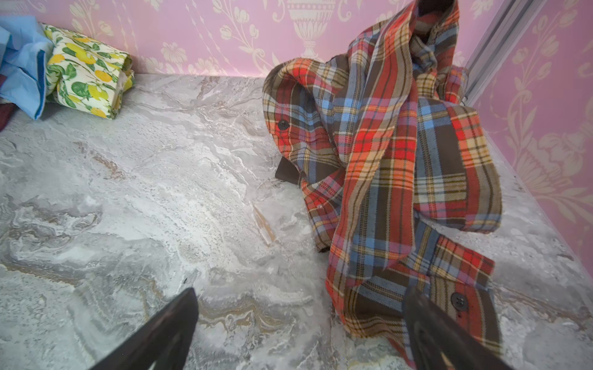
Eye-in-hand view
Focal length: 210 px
how much do we translate the arm in the plane normal to the approach direction to target the cloth seen at (x=381, y=141)
I need it in millimeters. Reply in plain English. -> You'd go 66 millimeters right and 40 millimeters up.
Tell me how much farther the gripper must advance to line up with the cloth seen at (x=381, y=141). I need it in millimeters. Reply in plain English. -> Still 93 millimeters.
